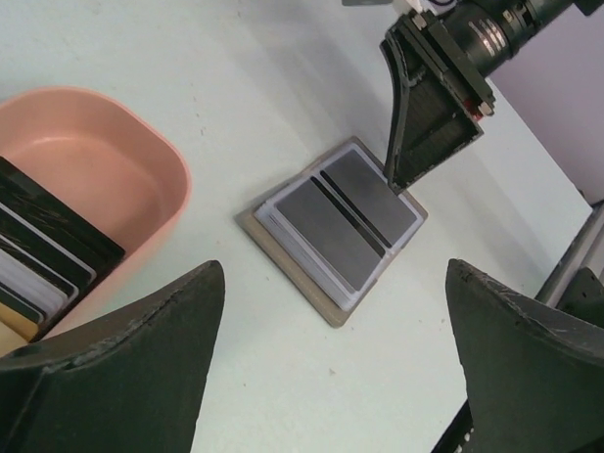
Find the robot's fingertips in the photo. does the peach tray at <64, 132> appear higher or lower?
higher
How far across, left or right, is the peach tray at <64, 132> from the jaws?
16.2 centimeters left
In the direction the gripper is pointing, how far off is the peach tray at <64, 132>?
11.8 centimeters
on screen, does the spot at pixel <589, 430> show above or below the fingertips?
below
